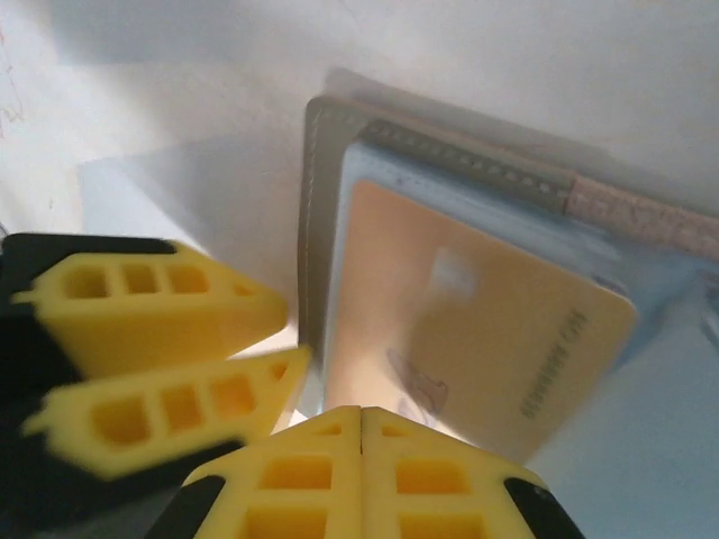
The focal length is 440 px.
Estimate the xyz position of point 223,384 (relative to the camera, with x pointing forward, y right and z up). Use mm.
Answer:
(103, -31, -27)

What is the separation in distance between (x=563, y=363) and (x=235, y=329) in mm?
88

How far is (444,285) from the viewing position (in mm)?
85

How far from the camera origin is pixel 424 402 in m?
0.099

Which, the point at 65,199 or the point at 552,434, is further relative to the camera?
the point at 65,199

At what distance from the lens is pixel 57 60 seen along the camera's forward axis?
196 mm

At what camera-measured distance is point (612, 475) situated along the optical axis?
0.079m

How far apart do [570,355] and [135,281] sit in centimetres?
10.3

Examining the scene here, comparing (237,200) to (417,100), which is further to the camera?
(237,200)

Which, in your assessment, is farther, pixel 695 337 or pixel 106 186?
pixel 106 186

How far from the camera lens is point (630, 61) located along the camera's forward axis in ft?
0.208

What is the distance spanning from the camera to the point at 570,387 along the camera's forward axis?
7.5 centimetres

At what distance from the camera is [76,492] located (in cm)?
7.4

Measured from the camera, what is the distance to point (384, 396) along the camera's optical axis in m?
0.108

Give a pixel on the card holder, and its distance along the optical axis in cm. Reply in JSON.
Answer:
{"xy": [320, 213], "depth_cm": 11.4}

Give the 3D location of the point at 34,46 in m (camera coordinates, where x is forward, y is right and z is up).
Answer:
(0.209, -0.154, 0.107)

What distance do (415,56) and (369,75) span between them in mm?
12

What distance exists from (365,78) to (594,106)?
1.82 inches
